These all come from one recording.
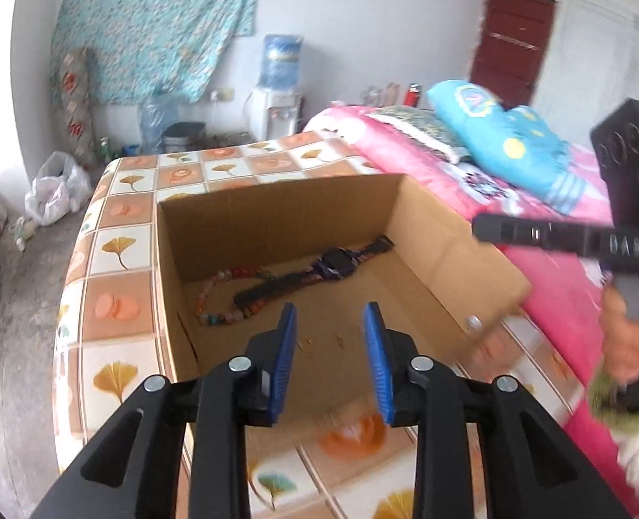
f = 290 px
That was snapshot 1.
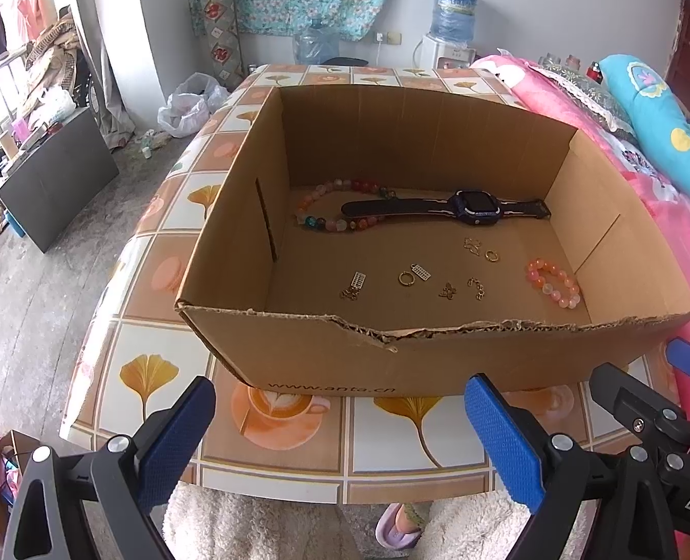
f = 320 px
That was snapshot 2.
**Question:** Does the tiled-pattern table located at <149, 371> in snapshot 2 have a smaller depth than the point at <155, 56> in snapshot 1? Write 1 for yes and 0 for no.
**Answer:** 1

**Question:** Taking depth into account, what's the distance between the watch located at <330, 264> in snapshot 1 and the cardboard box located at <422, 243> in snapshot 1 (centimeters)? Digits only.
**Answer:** 12.2

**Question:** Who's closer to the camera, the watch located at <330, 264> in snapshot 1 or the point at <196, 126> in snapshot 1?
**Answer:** watch located at <330, 264> in snapshot 1

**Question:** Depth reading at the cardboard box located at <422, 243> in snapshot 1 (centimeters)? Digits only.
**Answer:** 34.8

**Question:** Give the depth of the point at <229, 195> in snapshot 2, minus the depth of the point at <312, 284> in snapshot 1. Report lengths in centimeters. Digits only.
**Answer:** -18.8

